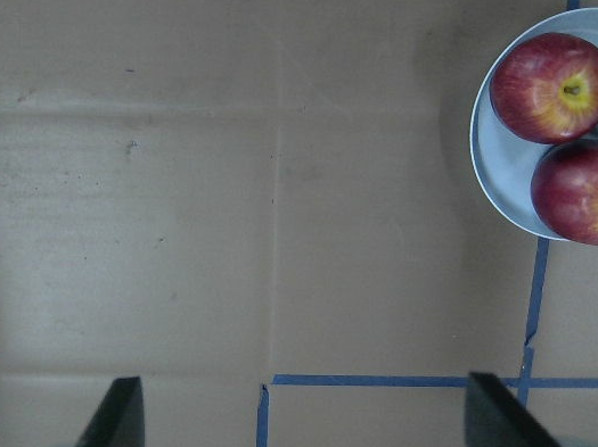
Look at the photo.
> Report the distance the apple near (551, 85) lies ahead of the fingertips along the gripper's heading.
213 millimeters
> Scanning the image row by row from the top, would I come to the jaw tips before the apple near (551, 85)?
No
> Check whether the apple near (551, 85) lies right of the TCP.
Yes
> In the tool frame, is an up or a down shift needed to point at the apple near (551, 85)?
Up
